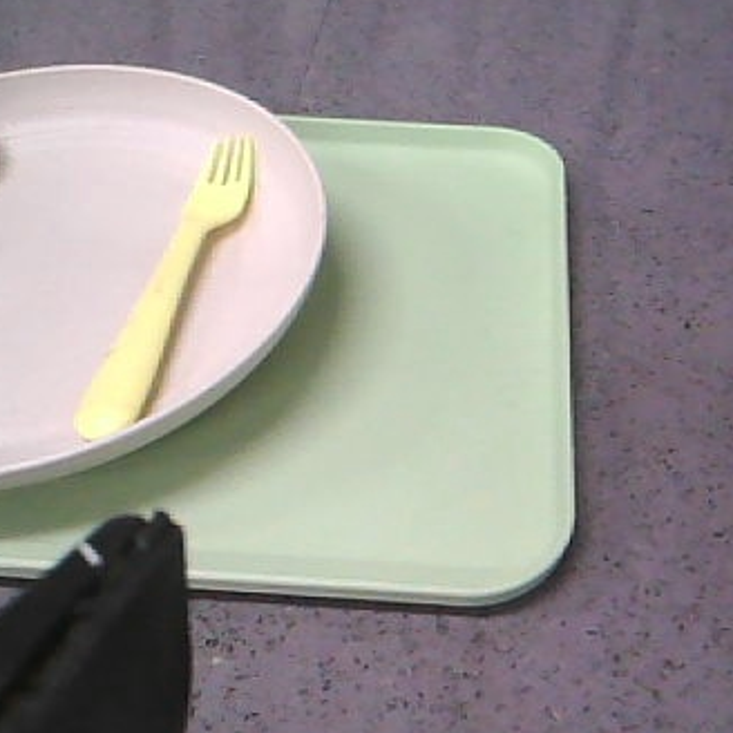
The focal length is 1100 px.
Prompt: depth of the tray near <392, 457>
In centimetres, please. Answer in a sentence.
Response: The camera is separated from the tray near <392, 457> by 38.2 centimetres.

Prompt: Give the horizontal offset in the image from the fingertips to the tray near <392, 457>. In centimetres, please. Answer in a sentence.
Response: With respect to the gripper tips, the lateral displacement of the tray near <392, 457> is 2.2 centimetres to the left.

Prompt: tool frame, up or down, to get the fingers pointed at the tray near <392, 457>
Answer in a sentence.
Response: To aim directly at the tray near <392, 457>, the end effector must shift, in its own frame, down.

